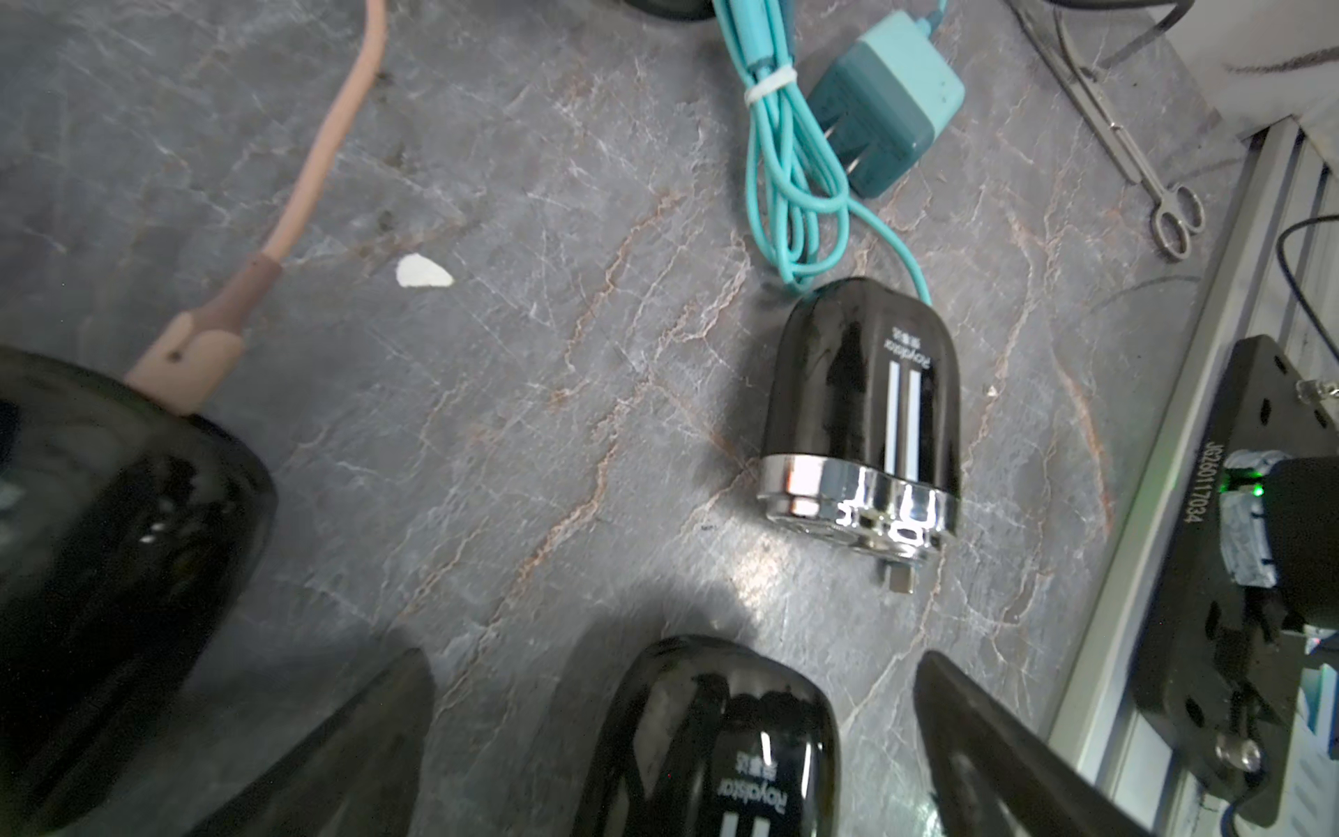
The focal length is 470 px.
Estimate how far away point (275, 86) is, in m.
0.114
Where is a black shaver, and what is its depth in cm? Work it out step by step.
Pixel: (858, 483)
Edge pixels: (768, 415), (959, 447)
Apparent size = √((959 - 768)² + (447 - 415)²) = 194 px
Real size ≈ 5.0 cm
Depth = focal length · real size / apparent size = 470 · 5.0 / 194 = 12.1 cm
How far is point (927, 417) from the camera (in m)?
0.120
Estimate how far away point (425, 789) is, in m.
0.098
